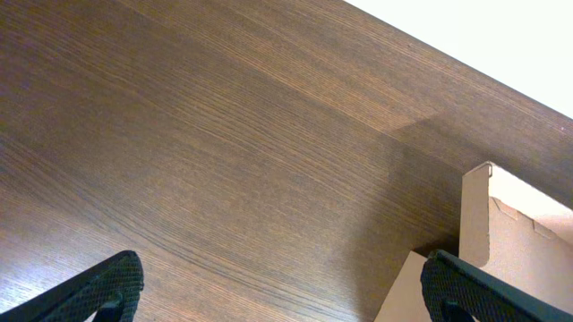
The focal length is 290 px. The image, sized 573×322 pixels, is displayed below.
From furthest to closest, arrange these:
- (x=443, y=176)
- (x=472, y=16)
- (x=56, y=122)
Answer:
(x=443, y=176) > (x=56, y=122) > (x=472, y=16)

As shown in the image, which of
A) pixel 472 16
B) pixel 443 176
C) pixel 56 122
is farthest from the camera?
pixel 443 176

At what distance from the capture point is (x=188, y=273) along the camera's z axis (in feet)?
1.237

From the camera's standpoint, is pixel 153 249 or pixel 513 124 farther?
pixel 513 124

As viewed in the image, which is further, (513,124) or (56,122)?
(513,124)

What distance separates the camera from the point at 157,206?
1.239 feet

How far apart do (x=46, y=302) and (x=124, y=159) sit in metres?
0.356

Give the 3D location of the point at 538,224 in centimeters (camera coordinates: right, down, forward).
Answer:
(34.5, 8.7, 39.5)

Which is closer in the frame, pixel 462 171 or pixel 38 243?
pixel 38 243

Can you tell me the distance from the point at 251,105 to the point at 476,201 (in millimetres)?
308

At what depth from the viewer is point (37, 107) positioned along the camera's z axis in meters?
0.369

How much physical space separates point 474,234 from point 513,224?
109 millimetres

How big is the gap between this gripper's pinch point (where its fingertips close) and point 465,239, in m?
0.306

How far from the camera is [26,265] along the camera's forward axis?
14.07 inches

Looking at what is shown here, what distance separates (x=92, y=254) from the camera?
36.6cm

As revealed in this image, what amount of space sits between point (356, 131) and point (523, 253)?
25.8 centimetres

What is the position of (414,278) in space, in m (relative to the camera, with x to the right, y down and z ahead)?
(0.171, 0.157, 0.388)

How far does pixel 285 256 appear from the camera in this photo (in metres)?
0.391

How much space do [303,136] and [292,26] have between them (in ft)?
0.517

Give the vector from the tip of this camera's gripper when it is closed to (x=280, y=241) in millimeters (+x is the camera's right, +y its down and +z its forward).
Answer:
(-8, 74, 296)

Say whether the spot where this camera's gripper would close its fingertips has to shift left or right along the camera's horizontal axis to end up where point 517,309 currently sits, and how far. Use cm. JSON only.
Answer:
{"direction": "right", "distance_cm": 4.8}

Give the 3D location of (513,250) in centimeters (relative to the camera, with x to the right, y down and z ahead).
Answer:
(28.0, 11.0, 35.6)

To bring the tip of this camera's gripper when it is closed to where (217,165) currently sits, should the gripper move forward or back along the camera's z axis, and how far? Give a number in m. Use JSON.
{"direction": "forward", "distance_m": 0.293}

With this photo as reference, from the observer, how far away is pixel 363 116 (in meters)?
0.413

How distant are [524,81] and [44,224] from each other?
0.675 meters

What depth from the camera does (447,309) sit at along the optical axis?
83mm

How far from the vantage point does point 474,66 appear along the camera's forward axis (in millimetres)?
430
